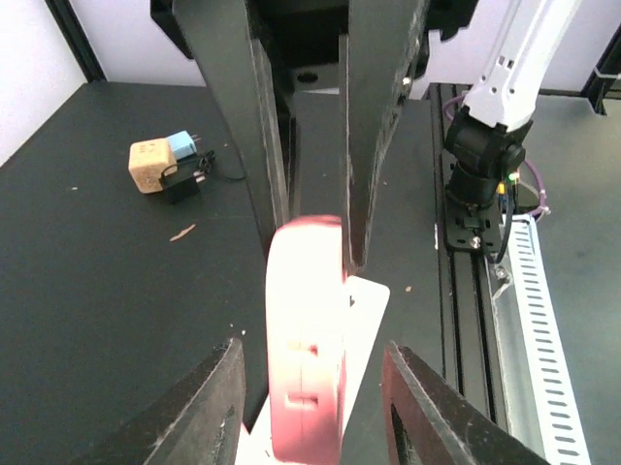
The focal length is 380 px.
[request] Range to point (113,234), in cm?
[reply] 53.6 centimetres
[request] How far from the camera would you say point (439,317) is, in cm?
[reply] 44.2 centimetres
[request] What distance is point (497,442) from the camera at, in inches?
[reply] 2.1 inches
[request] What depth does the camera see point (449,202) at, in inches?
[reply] 21.1 inches
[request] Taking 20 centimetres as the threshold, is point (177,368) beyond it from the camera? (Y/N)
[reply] Y
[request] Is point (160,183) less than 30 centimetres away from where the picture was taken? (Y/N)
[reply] N
